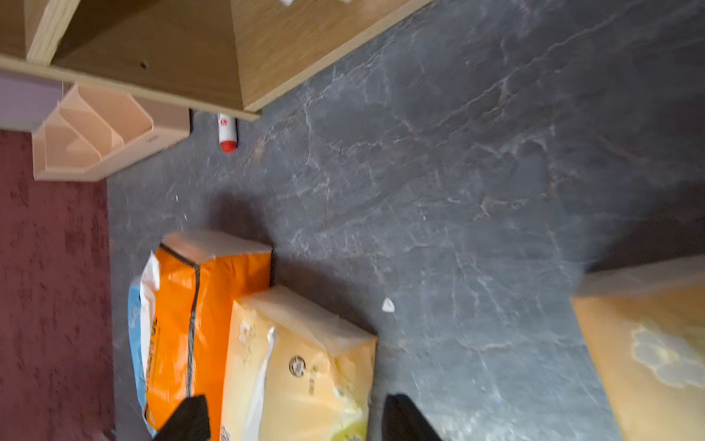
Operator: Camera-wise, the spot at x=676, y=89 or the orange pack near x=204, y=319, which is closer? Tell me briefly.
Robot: The spot at x=676, y=89, by the look of it.
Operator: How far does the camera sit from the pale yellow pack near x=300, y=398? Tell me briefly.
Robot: About 22.5 centimeters from the camera.
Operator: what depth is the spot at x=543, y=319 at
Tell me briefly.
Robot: Somewhere near 19.5 centimeters.
